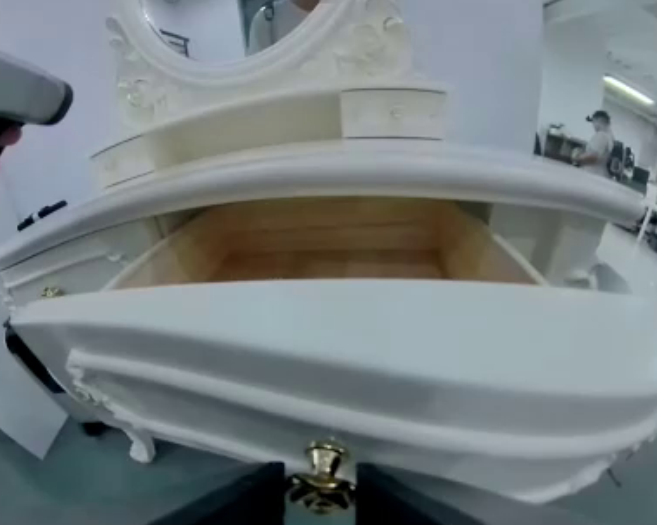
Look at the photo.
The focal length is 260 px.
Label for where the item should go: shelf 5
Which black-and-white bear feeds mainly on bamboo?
The giant panda
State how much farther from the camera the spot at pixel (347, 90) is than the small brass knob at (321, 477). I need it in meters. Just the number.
0.331
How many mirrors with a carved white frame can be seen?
One
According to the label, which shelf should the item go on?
Shelf 5
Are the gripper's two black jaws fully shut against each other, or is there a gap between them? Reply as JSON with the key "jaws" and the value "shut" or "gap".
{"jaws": "gap"}
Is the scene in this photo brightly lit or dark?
Brightly lit
